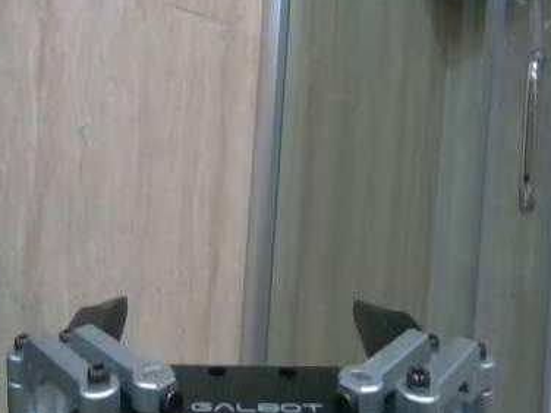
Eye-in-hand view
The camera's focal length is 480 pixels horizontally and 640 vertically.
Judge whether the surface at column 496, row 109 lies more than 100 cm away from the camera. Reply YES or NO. NO
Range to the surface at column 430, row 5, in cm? 70.7 cm
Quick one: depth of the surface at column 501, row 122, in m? 0.642 m
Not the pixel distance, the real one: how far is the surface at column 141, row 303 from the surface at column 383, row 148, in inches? 16.0 in
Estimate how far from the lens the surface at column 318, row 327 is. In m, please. 0.807 m
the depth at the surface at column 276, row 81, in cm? 85.5 cm
